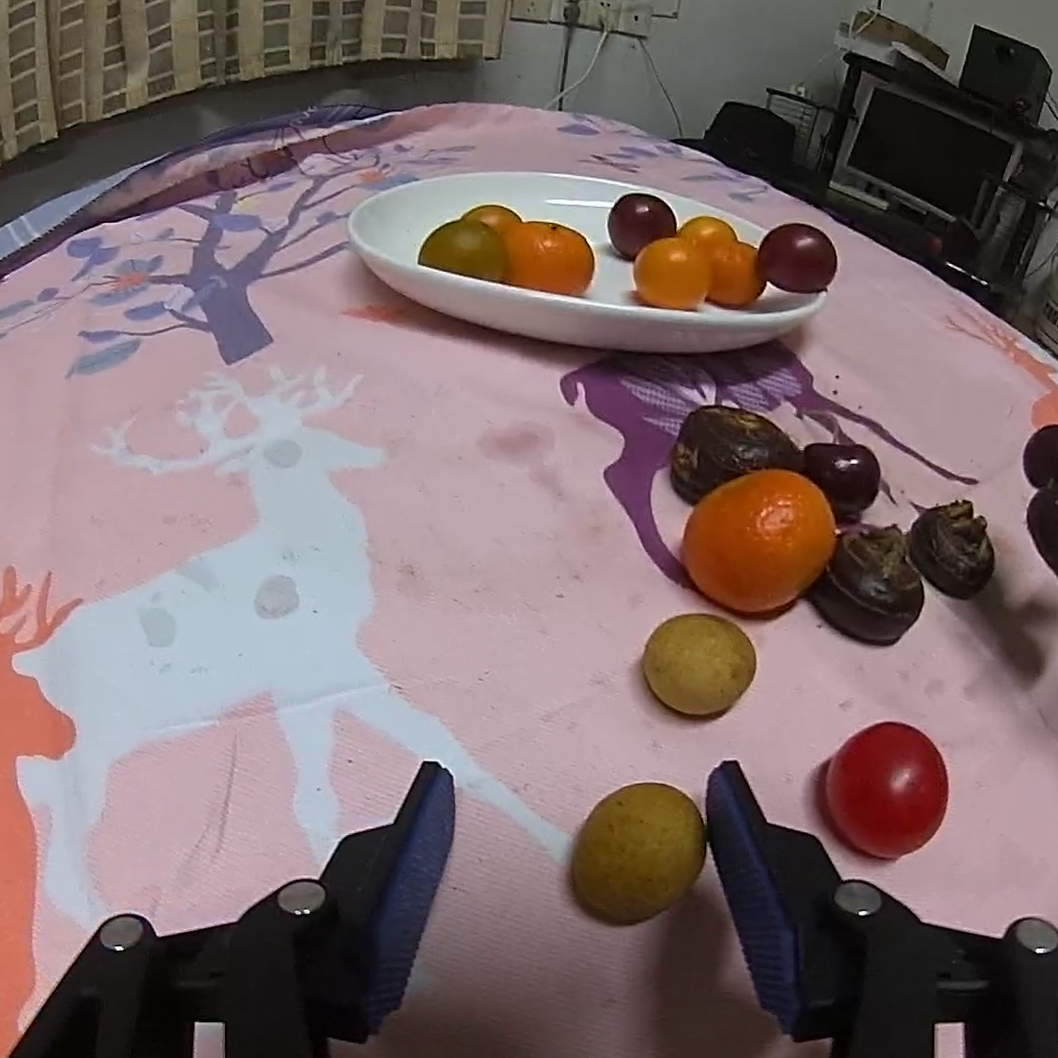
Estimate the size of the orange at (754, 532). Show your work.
Actual span ~ 3.6 cm
Edges: (729, 482), (790, 602)
Span in pixels = sqrt((790 - 729)**2 + (602 - 482)**2) = 135 px
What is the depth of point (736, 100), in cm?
112.2
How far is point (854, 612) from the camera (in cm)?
16.5
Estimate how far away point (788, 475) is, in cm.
16.2
